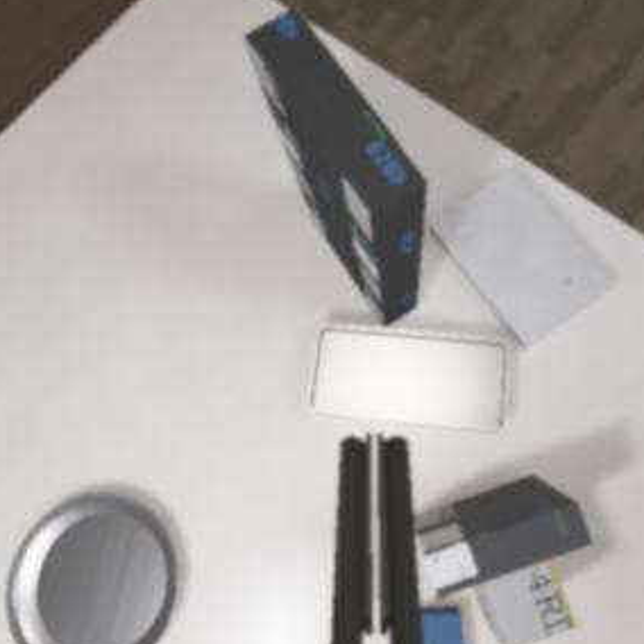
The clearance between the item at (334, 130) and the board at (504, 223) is 1.8in.
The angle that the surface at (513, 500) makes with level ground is 79°.
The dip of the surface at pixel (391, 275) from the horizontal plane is 90°.
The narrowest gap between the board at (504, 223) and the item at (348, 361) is 0.5in.
